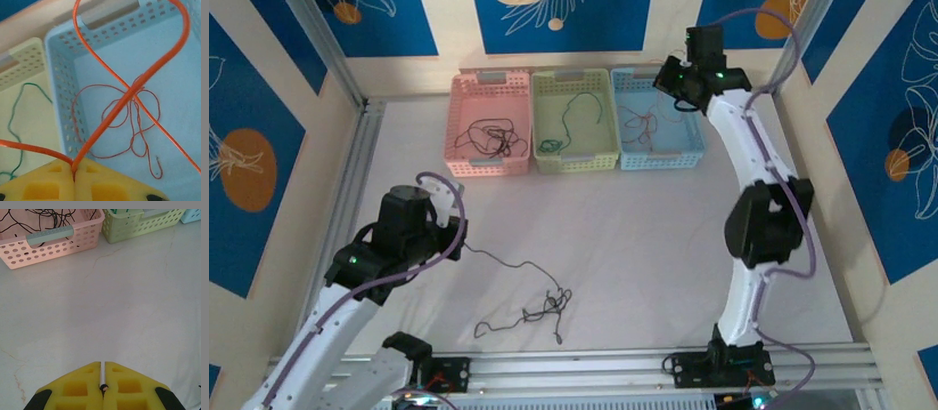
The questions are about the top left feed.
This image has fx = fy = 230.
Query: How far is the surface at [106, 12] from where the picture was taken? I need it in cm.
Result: 30.9cm
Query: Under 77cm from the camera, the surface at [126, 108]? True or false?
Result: True
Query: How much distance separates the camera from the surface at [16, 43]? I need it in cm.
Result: 36.6cm
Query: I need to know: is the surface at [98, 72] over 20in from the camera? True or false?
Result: False
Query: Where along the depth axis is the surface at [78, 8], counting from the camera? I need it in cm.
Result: 32.3cm
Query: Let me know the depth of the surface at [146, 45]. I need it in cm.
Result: 35.3cm
